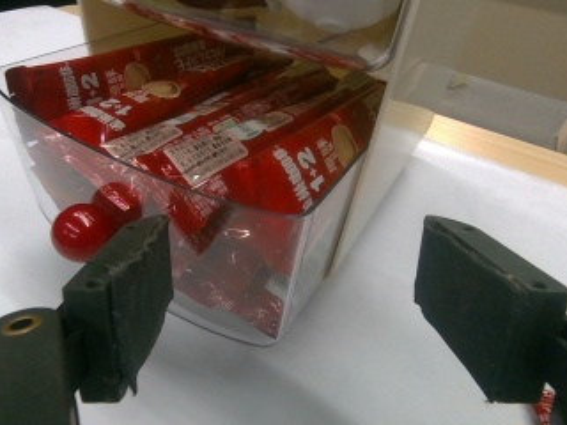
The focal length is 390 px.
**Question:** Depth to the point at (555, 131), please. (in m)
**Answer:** 1.828 m

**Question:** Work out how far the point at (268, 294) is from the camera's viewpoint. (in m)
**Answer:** 0.123 m

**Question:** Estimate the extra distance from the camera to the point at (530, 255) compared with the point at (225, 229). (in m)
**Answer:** 0.111 m

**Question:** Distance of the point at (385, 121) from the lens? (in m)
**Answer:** 0.113 m

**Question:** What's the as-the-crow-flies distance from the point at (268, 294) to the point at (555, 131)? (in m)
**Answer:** 2.147 m

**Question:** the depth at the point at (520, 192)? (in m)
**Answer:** 0.256 m

